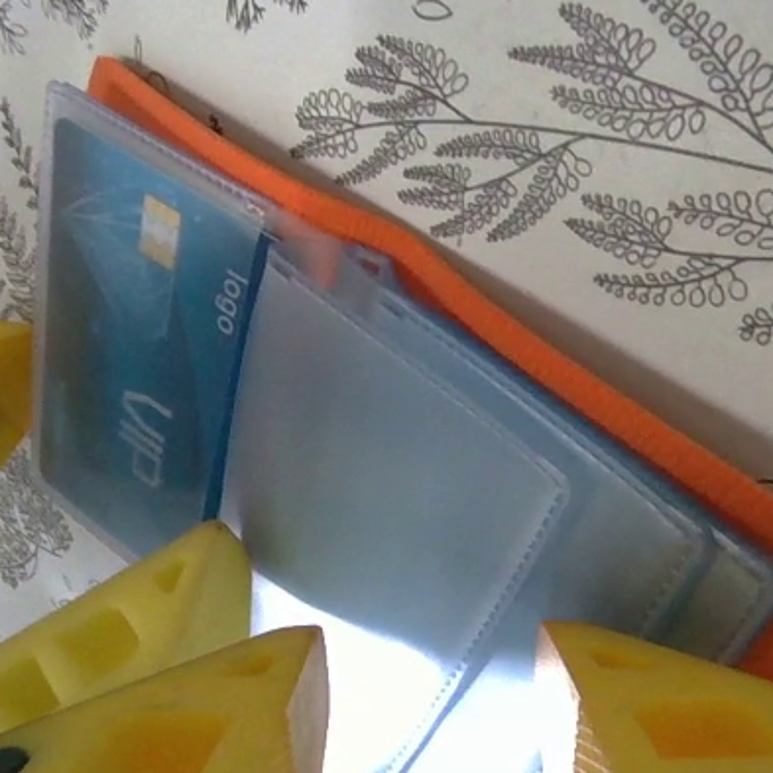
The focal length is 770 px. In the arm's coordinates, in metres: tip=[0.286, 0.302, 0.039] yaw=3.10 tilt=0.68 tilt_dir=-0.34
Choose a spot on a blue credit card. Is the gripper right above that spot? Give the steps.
Blue credit card: at (152, 274)
Where the gripper would land: (498, 605)
Offset right in the image ≈ -0.067 m
Offset up in the image ≈ 0.041 m
Image right, in the arm's axes = (cos(yaw), sin(yaw)) = (cos(3.10), sin(3.10)) = (-0.999, 0.042)
Image up, in the arm's axes = (-sin(yaw), cos(yaw)) = (-0.042, -0.999)
Move = offset right × image right + offset up × image up = -0.067 × (-0.999, 0.042) + 0.041 × (-0.042, -0.999) = (0.065, -0.044) m
Goal = tip + move = (0.286, 0.302) + (0.065, -0.044) = (0.351, 0.258) m
Length of the move = √(0.065² + (-0.044)²) = 0.078 m
Lined up (within 0.02 m)? 0.078 ≥ 0.02, so no
